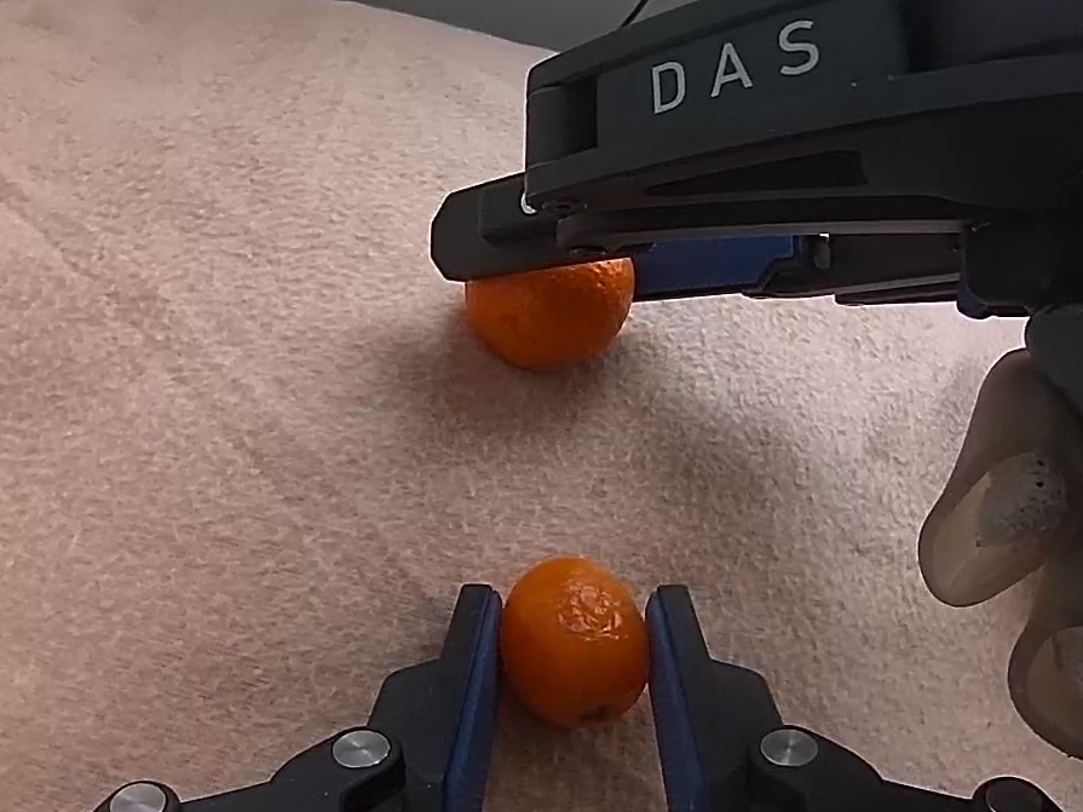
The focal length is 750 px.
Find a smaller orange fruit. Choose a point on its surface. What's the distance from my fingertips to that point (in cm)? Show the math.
Where the fingertips would meet: at (573, 610), depth ≈ 13.1 cm
Smaller orange fruit: at (572, 625), depth ≈ 11.0 cm
Forward = object depth − fingertip depth = 11.0 − 13.1 = -2.1 cm
Right of the fingertips ≈ 0.0 cm
Down from the fingertips ≈ -0.3 cm
Distance = √(forward² + right² + down²) = √((-2.1)² + 0.0² + (-0.3)²) = 2.1 cm
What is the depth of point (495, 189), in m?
0.132
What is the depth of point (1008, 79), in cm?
4.9
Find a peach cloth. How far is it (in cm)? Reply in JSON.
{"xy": [68, 427], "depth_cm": 11.5}
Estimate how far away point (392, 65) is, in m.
0.220
